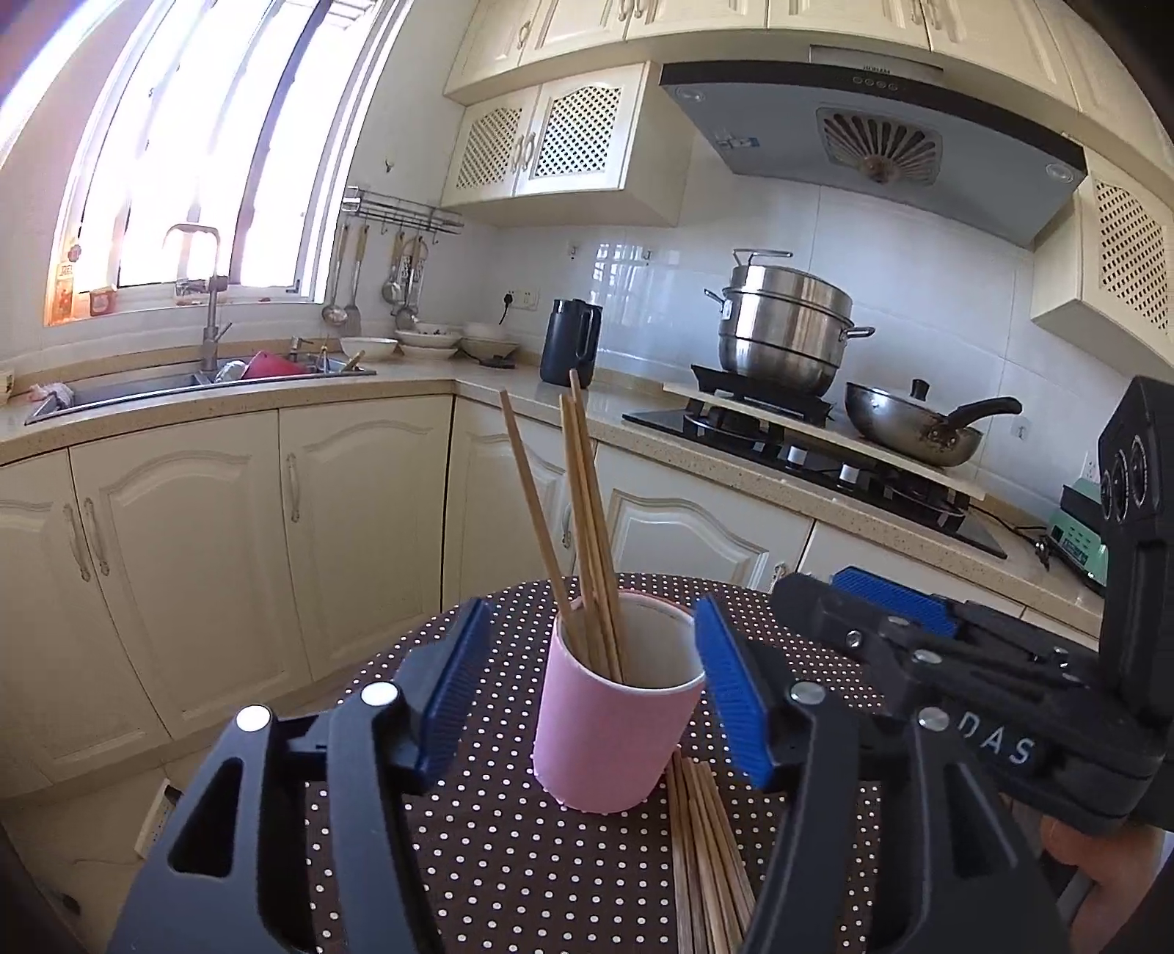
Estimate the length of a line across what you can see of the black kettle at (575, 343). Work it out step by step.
Physical span: about 13.6 cm
Endpoints: (544, 339), (597, 347)
Span in the image = sqrt((597 - 544)^2 + (347 - 339)^2) = 54 px
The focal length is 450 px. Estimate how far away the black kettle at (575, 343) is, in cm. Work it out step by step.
Distance from the camera = focal length * physical span / span in the image = 450 * 13.6 / 54 = 113.3 cm
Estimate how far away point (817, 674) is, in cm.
35.2
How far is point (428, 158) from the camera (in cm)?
112.9
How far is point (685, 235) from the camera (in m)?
1.15
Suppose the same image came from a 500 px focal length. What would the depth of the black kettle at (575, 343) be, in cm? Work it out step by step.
Distance from the camera = focal length * physical span / span in the image = 500 * 13.6 / 54 = 125.9 cm
